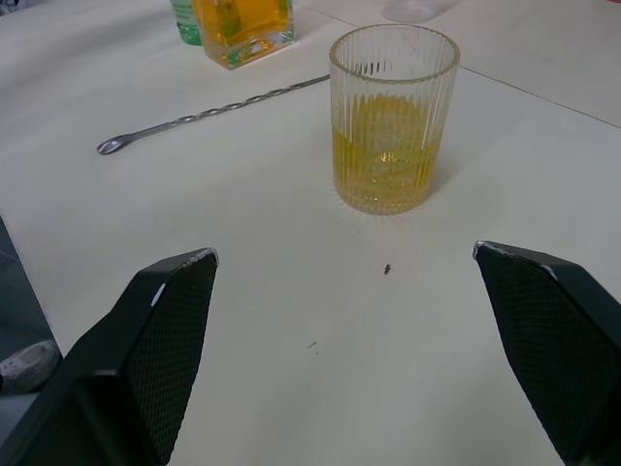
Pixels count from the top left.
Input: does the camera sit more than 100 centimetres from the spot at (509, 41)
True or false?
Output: False
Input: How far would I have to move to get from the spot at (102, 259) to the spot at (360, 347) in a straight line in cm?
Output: 17.0 centimetres
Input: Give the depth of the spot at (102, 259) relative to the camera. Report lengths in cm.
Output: 24.1 centimetres
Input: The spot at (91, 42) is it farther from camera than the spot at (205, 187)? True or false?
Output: True
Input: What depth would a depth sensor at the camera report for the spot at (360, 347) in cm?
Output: 19.2 centimetres
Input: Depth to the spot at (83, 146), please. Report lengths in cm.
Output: 32.1 centimetres
